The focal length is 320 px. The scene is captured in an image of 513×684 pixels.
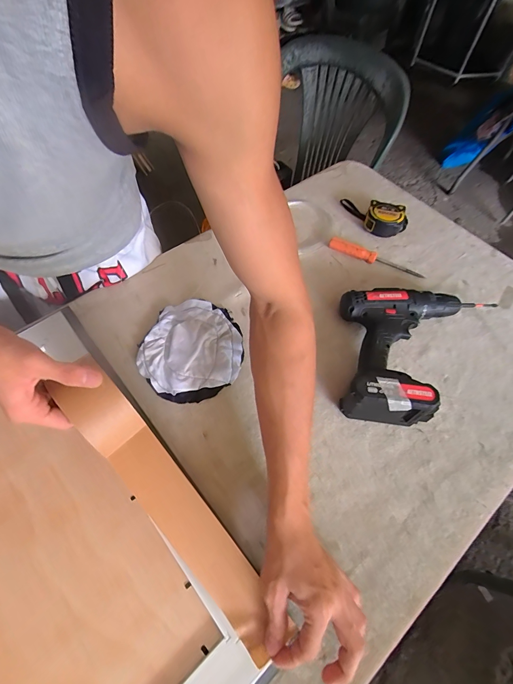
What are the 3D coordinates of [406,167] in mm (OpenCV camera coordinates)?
(963, -1119, 2064)

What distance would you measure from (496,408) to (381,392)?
0.668 feet

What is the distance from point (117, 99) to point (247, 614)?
1.392ft

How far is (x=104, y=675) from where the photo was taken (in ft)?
0.998

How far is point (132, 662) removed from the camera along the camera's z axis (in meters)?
0.309

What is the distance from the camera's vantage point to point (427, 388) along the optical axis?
0.390 m

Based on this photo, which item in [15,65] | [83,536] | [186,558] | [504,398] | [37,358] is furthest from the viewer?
[504,398]

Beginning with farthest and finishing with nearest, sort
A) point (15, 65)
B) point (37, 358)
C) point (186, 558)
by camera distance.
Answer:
1. point (186, 558)
2. point (37, 358)
3. point (15, 65)

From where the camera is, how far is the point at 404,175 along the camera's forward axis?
2077mm

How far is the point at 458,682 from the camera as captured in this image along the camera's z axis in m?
0.865

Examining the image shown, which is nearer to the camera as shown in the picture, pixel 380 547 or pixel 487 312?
pixel 380 547

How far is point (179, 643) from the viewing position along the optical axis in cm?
31.6

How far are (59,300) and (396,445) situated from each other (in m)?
0.563

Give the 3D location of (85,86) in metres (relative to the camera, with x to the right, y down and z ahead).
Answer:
(-0.085, -0.126, 0.159)

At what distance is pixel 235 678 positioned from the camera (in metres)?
0.298

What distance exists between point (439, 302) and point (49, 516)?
593mm

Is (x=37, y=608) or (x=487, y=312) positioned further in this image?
(x=487, y=312)

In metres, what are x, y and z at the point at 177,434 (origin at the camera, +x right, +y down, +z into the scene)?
(-0.106, 0.124, 0.431)

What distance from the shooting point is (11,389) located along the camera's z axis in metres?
0.277

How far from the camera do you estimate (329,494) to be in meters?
0.397

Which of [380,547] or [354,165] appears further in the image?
[354,165]

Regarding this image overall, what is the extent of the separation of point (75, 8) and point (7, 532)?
457 millimetres

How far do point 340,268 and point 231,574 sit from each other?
0.483 metres
